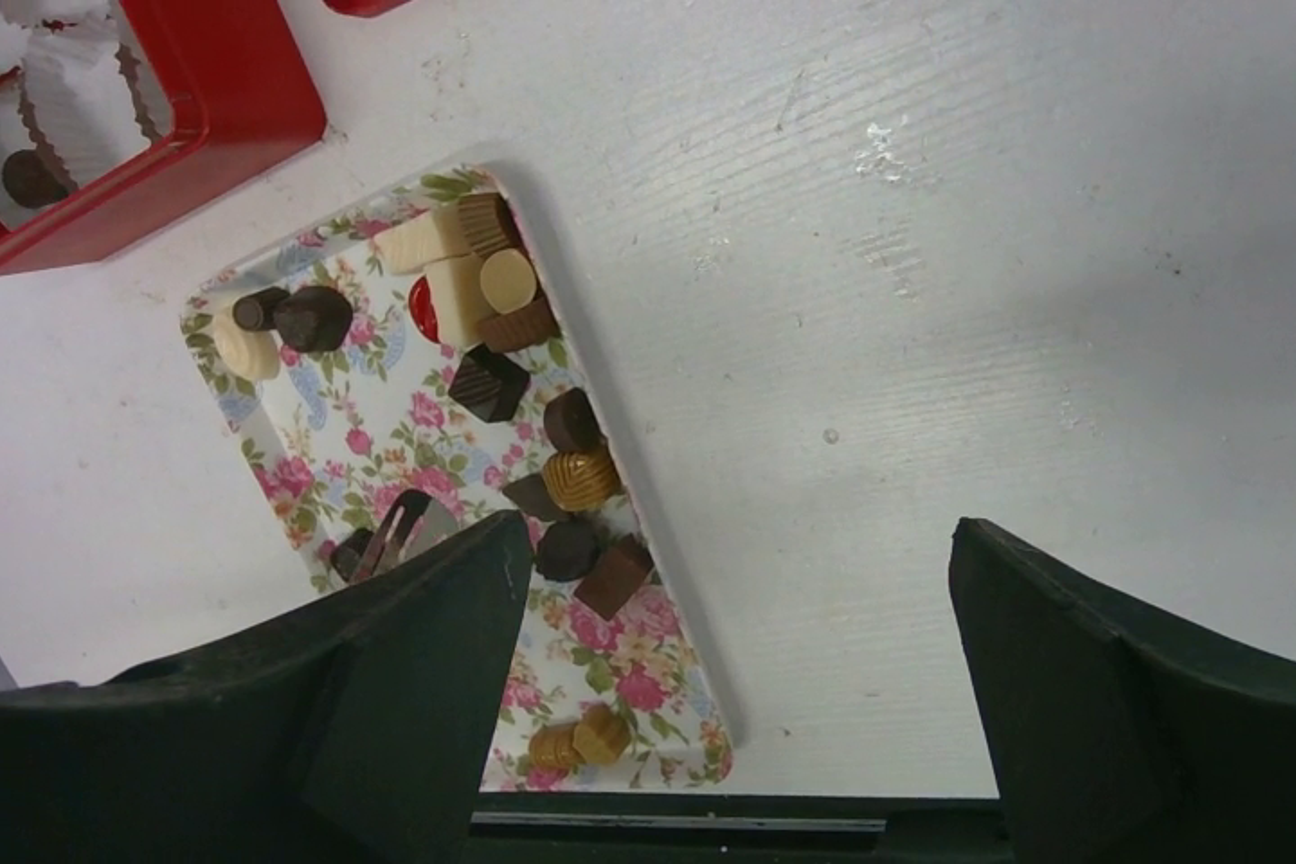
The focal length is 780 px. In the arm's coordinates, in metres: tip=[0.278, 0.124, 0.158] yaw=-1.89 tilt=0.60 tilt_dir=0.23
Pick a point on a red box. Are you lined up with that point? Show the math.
Red box: at (222, 53)
Spot straight below the gripper: (884, 337)
Error right in the picture ≈ -0.249 m
Error up in the picture ≈ 0.097 m
Picture right, in the arm's axes = (cos(yaw), sin(yaw)) = (cos(-1.89), sin(-1.89)) = (-0.314, -0.949)
Picture up, in the arm's axes = (-sin(yaw), cos(yaw)) = (0.949, -0.314)
Move = error right · picture right + error up · picture up = -0.249 · (-0.314, -0.949) + 0.097 · (0.949, -0.314) = (0.170, 0.206) m
New position = tip + move = (0.278, 0.124) + (0.170, 0.206) = (0.448, 0.330) m
Distance to move = √(0.170² + 0.206²) = 0.267 m
Lined up (within 0.02 m)? 0.267 ≥ 0.02, so no
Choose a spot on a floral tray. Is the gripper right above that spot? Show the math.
Floral tray: at (353, 432)
Spot straight below the gripper: (884, 337)
Error right in the picture ≈ -0.257 m
Error up in the picture ≈ -0.070 m
Picture right, in the arm's axes = (cos(yaw), sin(yaw)) = (cos(-1.89), sin(-1.89)) = (-0.314, -0.949)
Picture up, in the arm's axes = (-sin(yaw), cos(yaw)) = (0.949, -0.314)
Move = error right · picture right + error up · picture up = -0.257 · (-0.314, -0.949) + (-0.070) · (0.949, -0.314) = (0.014, 0.266) m
New position = tip + move = (0.278, 0.124) + (0.014, 0.266) = (0.292, 0.390) m
Distance to move = √(0.014² + 0.266²) = 0.266 m
Lined up (within 0.02 m)? 0.266 ≥ 0.02, so no
